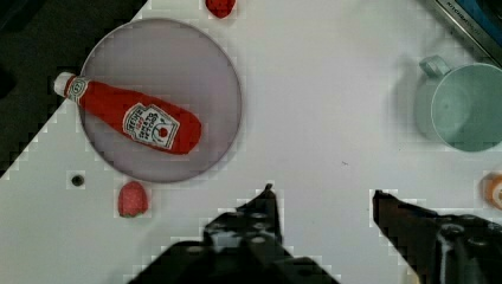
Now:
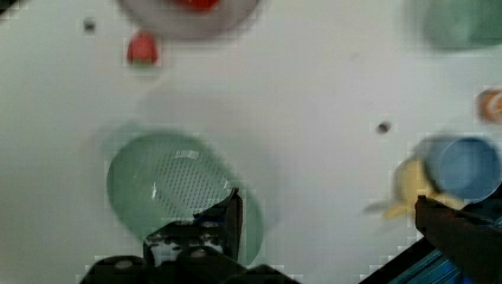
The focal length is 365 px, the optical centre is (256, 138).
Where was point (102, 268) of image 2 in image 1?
on the gripper
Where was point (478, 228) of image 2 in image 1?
on the gripper
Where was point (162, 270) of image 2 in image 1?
on the gripper
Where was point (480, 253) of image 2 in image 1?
on the gripper
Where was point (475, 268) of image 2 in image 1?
on the gripper
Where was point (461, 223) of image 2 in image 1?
on the gripper
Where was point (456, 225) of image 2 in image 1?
on the gripper
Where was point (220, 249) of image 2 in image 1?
on the gripper
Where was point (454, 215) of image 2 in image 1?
on the gripper
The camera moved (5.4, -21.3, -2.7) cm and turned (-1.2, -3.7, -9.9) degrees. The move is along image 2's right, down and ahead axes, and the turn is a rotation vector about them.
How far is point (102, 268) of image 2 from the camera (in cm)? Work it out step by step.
Same point in image 1: it moves with the camera, so can't triangulate
Estimated depth ~ 9.1 cm
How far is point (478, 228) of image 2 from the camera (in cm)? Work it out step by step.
Same point in image 1: it moves with the camera, so can't triangulate
Estimated depth ~ 13.1 cm
